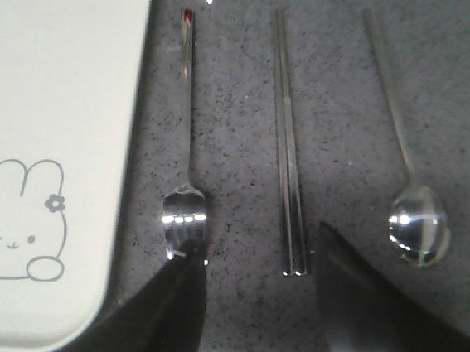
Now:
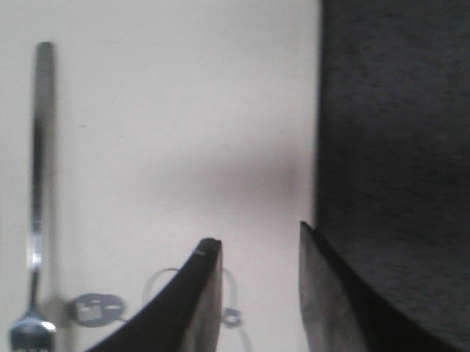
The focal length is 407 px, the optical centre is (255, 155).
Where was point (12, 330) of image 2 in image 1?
out of view
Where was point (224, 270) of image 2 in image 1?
[55, 162]
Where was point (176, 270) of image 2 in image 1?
[14, 161]
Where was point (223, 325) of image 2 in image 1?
[46, 208]
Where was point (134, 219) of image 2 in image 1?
out of view
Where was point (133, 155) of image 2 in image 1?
[3, 73]
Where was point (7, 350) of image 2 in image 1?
out of view
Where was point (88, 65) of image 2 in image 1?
out of view
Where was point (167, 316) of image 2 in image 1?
on the gripper
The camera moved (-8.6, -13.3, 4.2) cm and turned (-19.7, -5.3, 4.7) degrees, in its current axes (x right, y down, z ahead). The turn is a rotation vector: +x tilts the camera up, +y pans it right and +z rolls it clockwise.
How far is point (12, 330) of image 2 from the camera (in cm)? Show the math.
In image 1: out of view, so can't triangulate
Depth ≈ 20.4 cm
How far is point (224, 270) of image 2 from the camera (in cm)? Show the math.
In image 1: (55, 162)
Lens distortion: small
With the camera's turn undone = (55, 162) rotated by (19.7, 5.3, -4.7) degrees = (87, 35)
Disparity in y = 35 - 270 = -235 px
Pixels from centre = 35 - 155 = -120 px
Depth = (focal length · move down - pixels from centre · move ahead) / disparity = (407 · (-13.3) - (-120) · 4.2) / (-235) = (-5413.1 - (-504)) / (-235) = -4909.1 / (-235) = 20.9 cm
